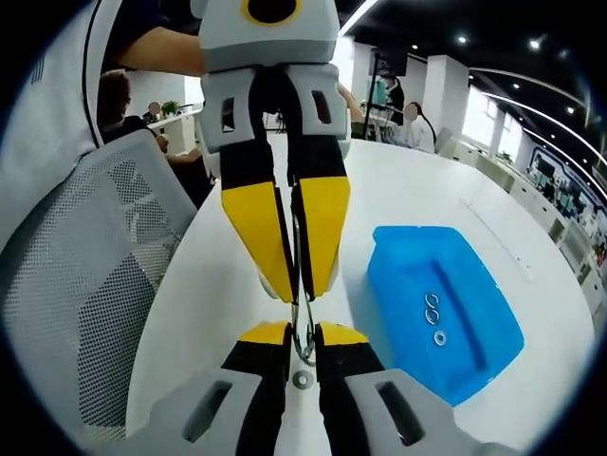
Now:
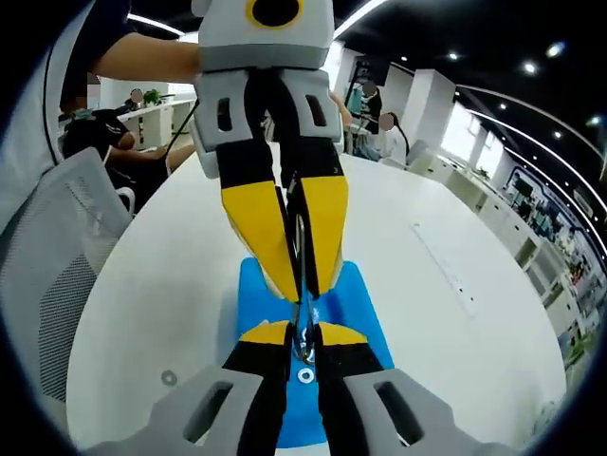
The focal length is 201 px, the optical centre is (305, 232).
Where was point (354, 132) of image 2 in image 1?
[381, 125]
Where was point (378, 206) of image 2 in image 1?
[437, 188]
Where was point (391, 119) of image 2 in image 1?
[414, 108]
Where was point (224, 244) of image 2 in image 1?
hidden
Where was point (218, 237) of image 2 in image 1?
hidden
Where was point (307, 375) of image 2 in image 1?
[441, 338]
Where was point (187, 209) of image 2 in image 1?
hidden
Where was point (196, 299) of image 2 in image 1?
hidden
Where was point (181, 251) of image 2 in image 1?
hidden
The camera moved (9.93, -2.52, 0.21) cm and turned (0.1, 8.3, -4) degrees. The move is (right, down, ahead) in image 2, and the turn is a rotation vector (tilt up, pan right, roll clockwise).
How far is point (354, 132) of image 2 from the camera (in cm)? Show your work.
Same point in image 1: (381, 125)
Lens distortion: too large to triangulate
Depth ≈ 206.7 cm
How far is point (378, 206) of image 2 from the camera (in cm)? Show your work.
Same point in image 1: (437, 188)
Lens distortion: too large to triangulate
Depth ≈ 46.9 cm
